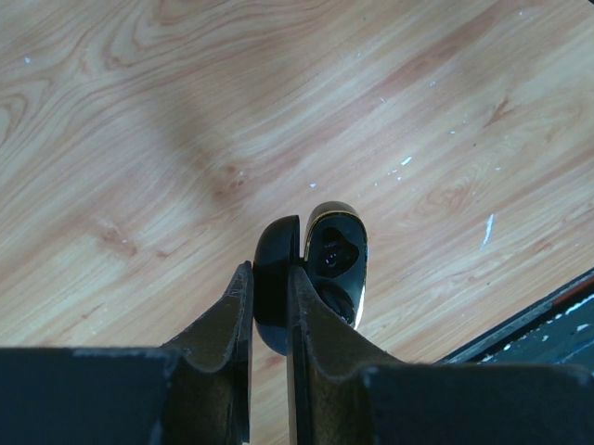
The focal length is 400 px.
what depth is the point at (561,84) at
about 0.297 metres

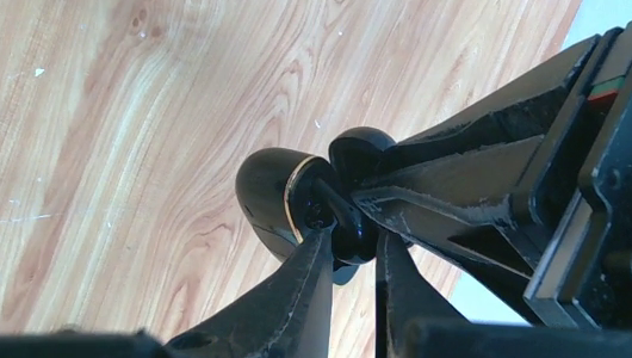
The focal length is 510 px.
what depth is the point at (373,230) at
about 0.156 metres

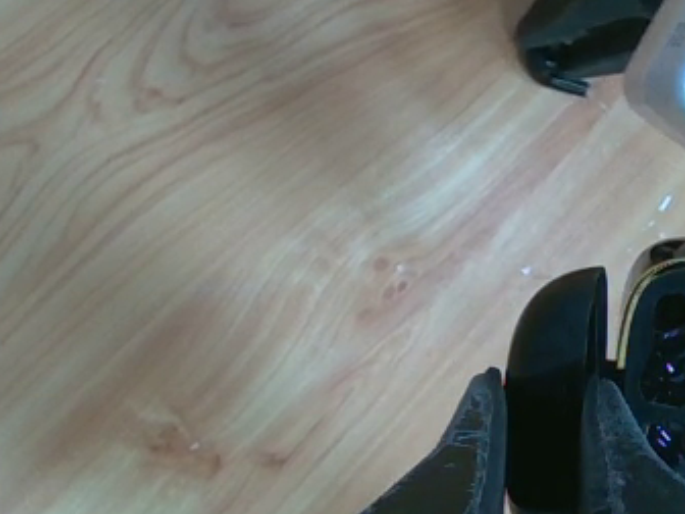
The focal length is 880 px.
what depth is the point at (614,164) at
about 0.345 metres

